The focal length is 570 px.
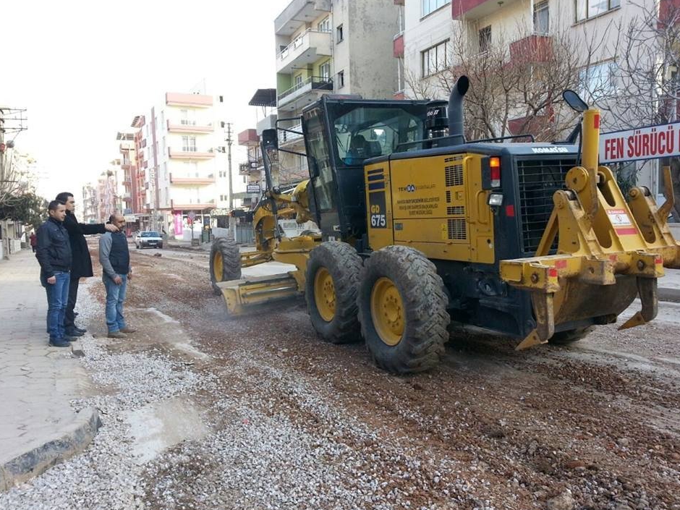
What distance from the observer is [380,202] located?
21.4ft

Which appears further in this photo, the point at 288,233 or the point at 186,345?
the point at 288,233

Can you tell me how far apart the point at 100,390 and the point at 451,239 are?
359 centimetres

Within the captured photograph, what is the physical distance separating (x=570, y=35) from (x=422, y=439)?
688 inches

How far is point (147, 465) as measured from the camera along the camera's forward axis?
3724 millimetres

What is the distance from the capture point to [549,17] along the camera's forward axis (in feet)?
62.8

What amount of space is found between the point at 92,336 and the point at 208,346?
1.84 m

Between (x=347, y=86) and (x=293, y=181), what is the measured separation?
23.8 metres

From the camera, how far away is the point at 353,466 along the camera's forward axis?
3.59 m

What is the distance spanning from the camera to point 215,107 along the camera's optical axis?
2859 inches

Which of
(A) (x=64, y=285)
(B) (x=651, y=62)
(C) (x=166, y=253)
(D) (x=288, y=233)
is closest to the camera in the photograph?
(A) (x=64, y=285)

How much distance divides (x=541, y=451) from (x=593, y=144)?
2.49 metres

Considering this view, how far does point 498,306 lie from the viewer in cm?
520

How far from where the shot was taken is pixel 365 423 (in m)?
4.28

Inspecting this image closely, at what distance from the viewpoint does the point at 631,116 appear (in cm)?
1522

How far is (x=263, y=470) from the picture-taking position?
11.8ft

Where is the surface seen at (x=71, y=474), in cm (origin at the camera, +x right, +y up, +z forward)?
(-169, -138, 359)

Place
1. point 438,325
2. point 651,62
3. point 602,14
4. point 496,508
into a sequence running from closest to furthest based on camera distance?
point 496,508 < point 438,325 < point 651,62 < point 602,14

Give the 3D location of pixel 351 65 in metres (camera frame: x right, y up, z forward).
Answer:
(0.68, 10.78, 32.50)

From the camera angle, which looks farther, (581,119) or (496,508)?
(581,119)

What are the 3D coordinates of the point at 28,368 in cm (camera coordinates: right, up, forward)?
(-317, -115, 580)

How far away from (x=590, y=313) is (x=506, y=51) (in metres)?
14.7

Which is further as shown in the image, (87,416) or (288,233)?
(288,233)
